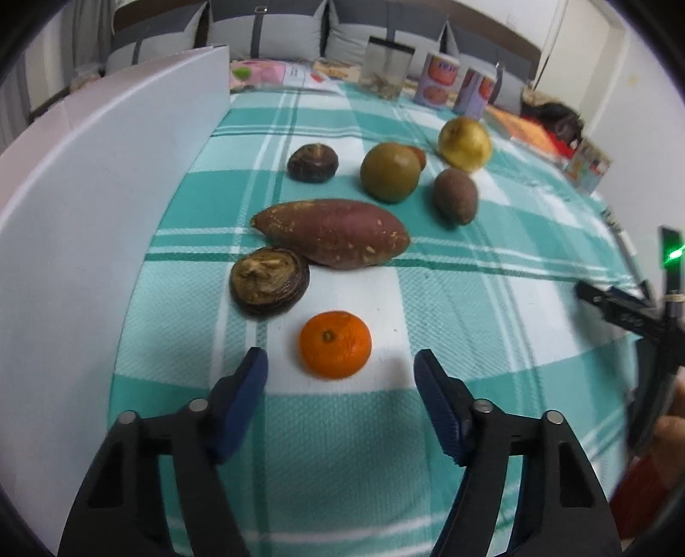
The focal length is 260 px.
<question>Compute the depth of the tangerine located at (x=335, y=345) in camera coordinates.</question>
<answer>110 millimeters.</answer>
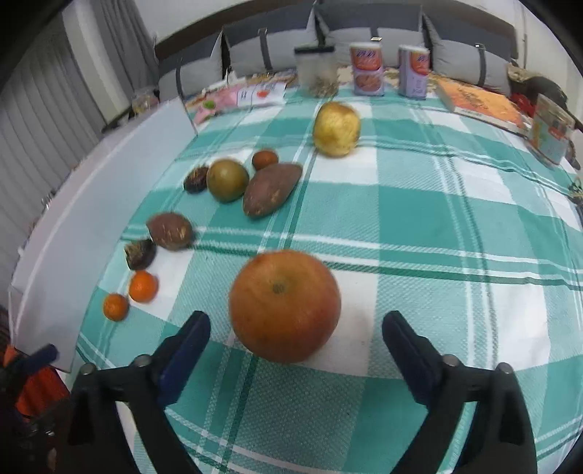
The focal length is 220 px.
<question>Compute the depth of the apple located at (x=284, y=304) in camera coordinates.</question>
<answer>108 millimeters.</answer>
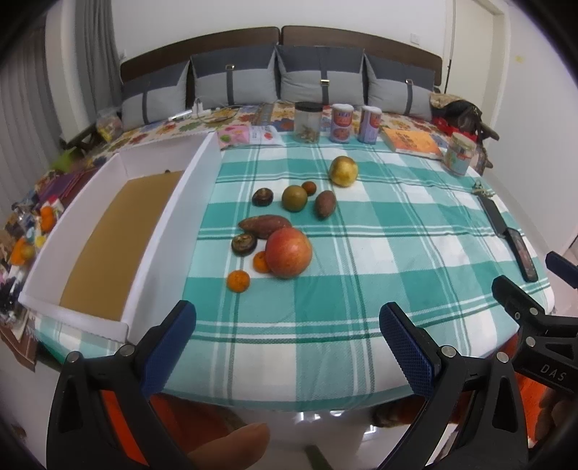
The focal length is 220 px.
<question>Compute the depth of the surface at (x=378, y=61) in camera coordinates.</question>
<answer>1047 millimeters.</answer>
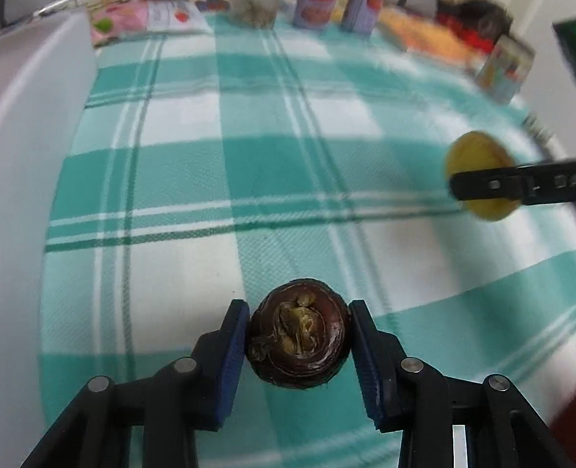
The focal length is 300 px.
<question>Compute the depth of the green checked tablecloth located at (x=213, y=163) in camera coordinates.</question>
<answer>238 millimeters.</answer>
